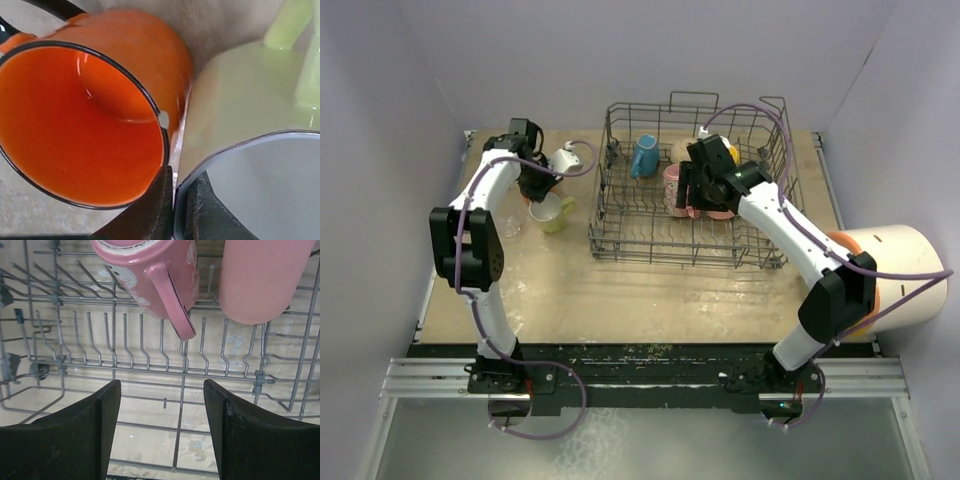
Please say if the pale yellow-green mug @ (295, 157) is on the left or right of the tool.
right

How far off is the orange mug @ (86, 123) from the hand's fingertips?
approximately 9.5 centimeters

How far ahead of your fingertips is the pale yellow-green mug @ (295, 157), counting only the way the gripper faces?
approximately 1.6 centimeters

